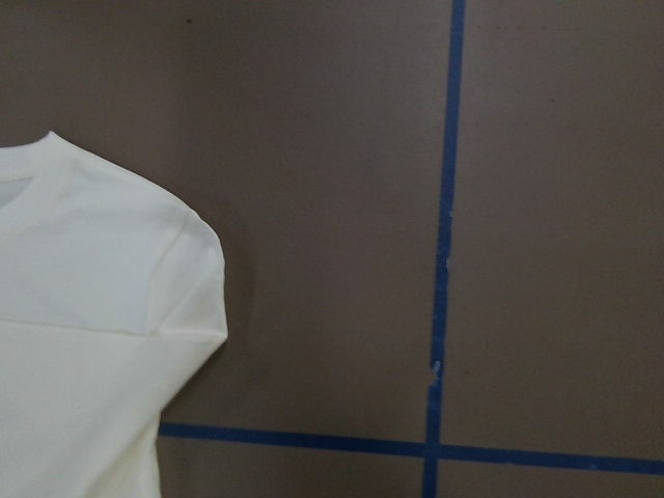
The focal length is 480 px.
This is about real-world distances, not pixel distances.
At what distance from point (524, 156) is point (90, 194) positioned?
0.34 m

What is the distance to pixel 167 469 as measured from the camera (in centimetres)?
34.7

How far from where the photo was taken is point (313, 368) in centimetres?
35.1

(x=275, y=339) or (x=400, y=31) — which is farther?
(x=400, y=31)

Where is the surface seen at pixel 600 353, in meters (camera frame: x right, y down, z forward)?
(0.191, 0.076, 0.342)

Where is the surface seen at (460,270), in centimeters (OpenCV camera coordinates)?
(9.3, 1.7, 35.4)

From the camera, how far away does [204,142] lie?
0.38m

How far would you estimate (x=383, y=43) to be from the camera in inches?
14.89

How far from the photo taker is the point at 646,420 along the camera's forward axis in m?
0.34

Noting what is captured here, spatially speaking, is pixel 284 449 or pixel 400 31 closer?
pixel 284 449

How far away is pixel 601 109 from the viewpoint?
36.3cm

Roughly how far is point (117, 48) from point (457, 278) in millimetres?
326

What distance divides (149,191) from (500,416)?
1.014 ft

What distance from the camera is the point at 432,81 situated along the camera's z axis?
14.66 inches

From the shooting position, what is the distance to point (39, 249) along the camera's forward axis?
1.220ft

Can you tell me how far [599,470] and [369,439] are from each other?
0.16 metres

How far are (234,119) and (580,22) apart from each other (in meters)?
0.28

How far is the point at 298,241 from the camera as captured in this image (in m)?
0.36

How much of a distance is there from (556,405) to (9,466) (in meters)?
0.40

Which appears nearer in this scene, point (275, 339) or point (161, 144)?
point (275, 339)

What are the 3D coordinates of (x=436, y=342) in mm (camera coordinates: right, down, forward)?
(75, 69, 348)
